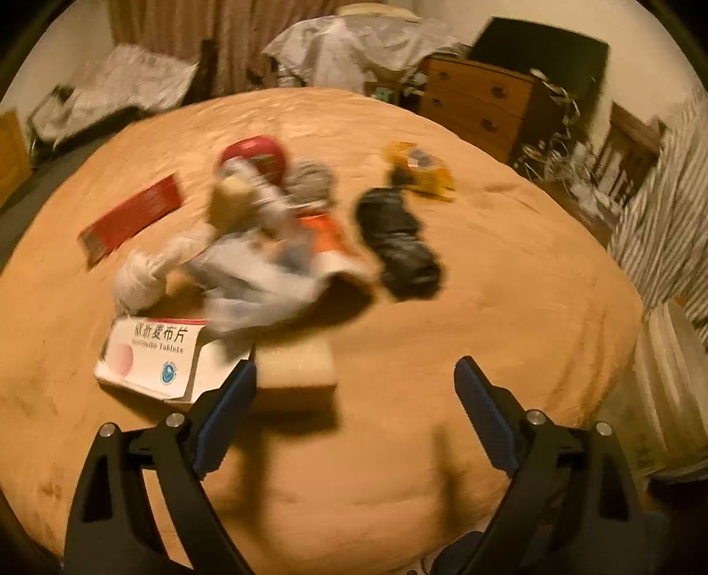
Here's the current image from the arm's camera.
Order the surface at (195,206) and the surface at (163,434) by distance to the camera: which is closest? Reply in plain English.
That would be the surface at (163,434).
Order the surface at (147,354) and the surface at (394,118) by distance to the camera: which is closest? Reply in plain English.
That would be the surface at (147,354).
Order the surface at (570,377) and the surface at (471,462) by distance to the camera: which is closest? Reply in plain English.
That would be the surface at (471,462).
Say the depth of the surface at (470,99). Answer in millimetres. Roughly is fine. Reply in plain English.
About 1065 millimeters from the camera.
